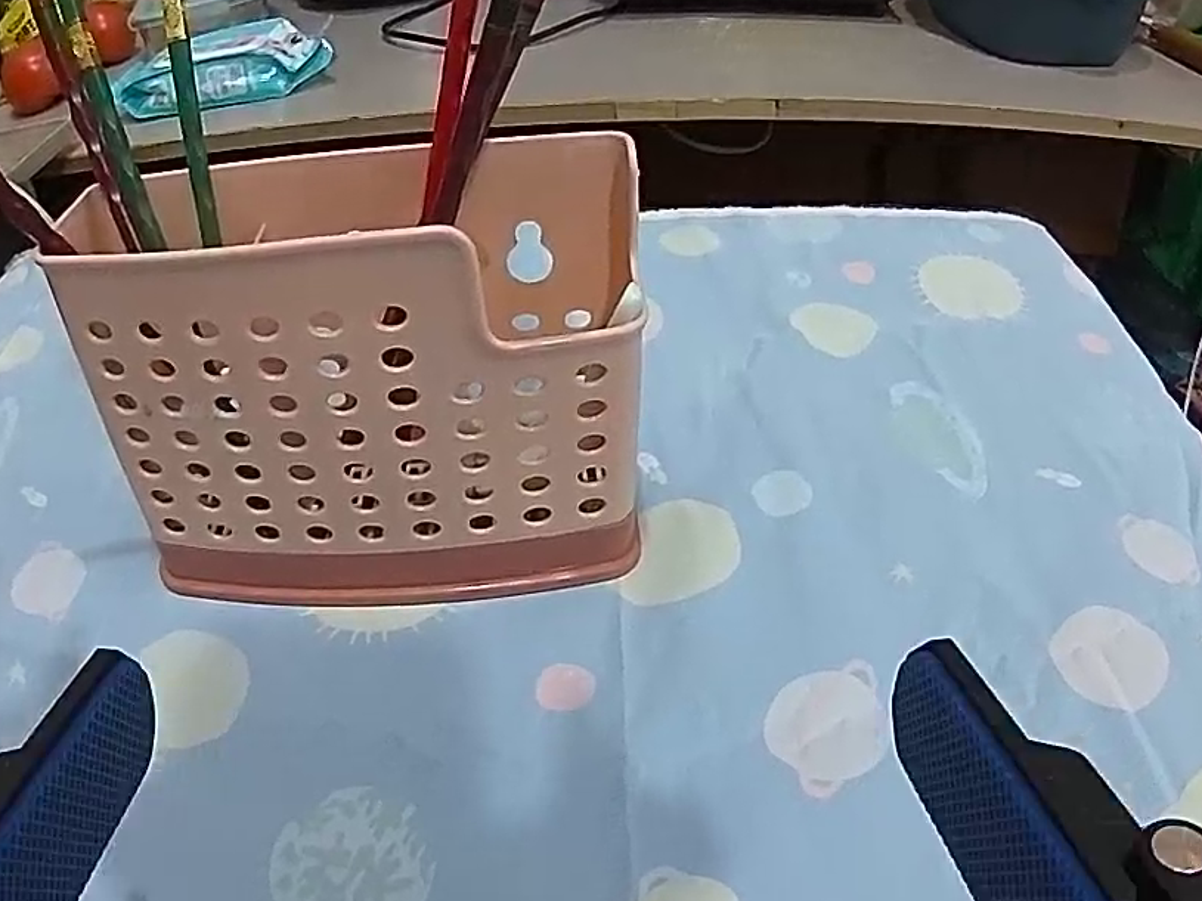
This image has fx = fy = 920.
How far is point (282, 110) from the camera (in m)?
0.68
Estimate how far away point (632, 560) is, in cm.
32.8
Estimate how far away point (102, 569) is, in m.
0.34
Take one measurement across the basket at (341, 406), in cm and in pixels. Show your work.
Real span: about 15.9 cm
Edge pixels: (334, 151), (367, 603)
Span in pixels = sqrt((367 - 334)^2 + (603 - 151)^2) = 453 px
